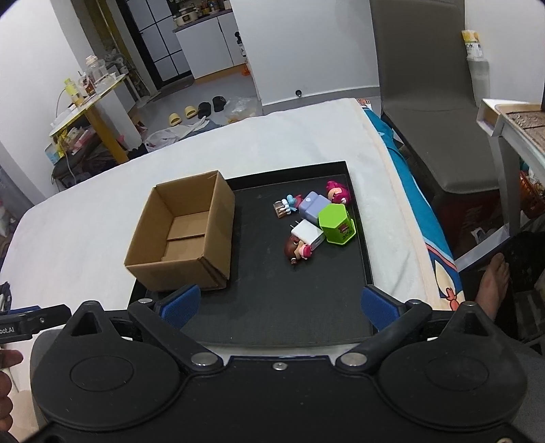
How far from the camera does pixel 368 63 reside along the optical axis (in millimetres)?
1358

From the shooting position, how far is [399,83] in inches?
25.80

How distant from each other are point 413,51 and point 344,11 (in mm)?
865

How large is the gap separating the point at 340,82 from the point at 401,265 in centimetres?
153.9

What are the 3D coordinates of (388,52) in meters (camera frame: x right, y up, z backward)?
(0.331, 0.531, -0.596)

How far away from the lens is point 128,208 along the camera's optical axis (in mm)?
627

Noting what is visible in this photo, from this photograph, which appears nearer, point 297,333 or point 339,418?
point 339,418

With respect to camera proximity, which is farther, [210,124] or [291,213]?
[210,124]

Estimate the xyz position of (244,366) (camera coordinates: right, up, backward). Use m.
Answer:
(-0.009, -0.034, -0.054)

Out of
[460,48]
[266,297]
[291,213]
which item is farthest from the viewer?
[460,48]

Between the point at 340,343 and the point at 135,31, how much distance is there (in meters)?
3.652

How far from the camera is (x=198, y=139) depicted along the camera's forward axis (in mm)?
753

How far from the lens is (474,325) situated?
6.6 cm

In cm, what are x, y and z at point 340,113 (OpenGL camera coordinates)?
(16.7, 31.2, -64.8)

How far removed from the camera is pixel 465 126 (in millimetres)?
570

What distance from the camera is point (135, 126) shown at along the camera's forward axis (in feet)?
6.270

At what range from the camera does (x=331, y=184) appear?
46.8 centimetres

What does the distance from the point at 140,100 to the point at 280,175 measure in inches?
124.79

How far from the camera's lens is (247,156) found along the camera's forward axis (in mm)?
630

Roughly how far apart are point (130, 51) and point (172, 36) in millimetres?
602

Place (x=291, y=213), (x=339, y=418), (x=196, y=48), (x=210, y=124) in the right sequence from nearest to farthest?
1. (x=339, y=418)
2. (x=291, y=213)
3. (x=210, y=124)
4. (x=196, y=48)

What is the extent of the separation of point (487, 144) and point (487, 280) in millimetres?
372

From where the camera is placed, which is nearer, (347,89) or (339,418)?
(339,418)
